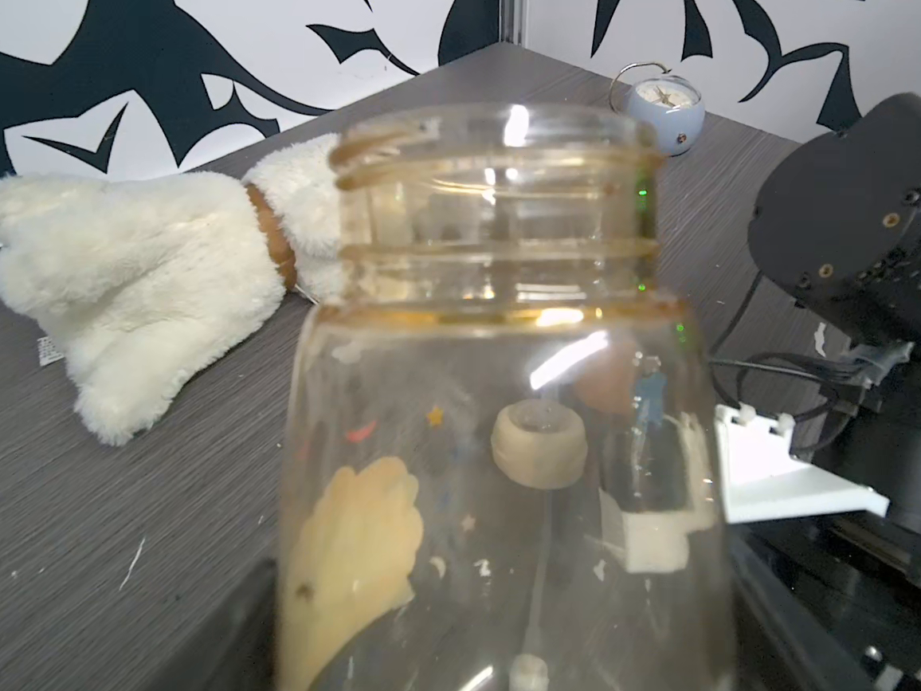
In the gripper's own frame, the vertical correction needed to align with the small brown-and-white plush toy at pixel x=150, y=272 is 5.2 centimeters down.
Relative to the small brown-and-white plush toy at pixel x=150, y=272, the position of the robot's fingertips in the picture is lower.
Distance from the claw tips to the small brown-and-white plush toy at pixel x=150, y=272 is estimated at 29.8 centimeters.
